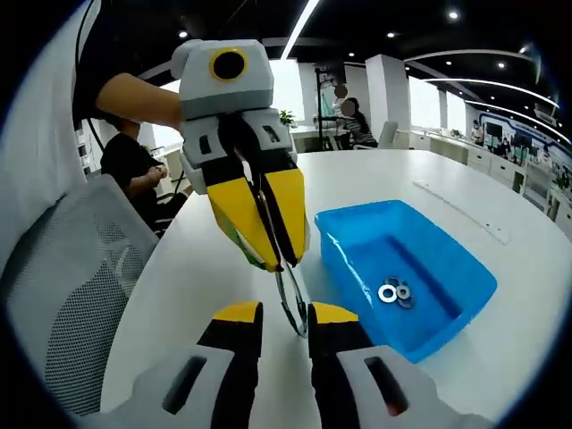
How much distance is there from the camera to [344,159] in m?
0.637

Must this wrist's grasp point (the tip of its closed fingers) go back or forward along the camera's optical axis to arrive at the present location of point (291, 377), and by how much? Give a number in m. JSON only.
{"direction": "back", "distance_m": 0.026}

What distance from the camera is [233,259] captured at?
8.83 inches

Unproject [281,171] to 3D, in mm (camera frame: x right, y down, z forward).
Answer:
(-3, -26, 101)

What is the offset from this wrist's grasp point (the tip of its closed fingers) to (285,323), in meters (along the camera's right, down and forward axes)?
(-0.005, 0.028, 0.018)

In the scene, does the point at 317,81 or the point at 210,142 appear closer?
the point at 210,142

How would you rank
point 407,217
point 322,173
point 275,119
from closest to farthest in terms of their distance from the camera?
point 275,119 < point 407,217 < point 322,173

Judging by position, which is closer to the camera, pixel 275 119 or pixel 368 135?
pixel 275 119

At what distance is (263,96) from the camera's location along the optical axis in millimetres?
130

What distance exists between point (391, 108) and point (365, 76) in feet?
4.171

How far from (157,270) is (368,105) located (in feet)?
17.007

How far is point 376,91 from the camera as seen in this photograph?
3.226 meters

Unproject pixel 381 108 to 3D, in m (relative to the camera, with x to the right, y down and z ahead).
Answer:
(2.116, -2.462, 3.327)

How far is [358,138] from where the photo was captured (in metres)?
2.093

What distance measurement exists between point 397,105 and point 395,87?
438 millimetres

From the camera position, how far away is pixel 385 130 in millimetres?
1807

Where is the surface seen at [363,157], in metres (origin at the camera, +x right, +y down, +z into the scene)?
(0.293, -0.232, 0.655)

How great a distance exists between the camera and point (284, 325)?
14.2cm

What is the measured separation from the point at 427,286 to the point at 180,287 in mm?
272

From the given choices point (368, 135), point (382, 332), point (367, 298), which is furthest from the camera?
point (368, 135)

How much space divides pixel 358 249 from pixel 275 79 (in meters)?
4.610

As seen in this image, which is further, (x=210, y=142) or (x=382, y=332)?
(x=210, y=142)

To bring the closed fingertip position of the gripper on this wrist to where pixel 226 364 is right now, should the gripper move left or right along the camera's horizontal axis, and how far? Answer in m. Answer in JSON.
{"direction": "left", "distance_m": 0.025}

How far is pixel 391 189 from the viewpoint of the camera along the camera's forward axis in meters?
0.375

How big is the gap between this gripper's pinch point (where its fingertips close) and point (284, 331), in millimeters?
35

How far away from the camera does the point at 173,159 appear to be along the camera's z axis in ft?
11.028

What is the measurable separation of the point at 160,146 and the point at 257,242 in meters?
4.969
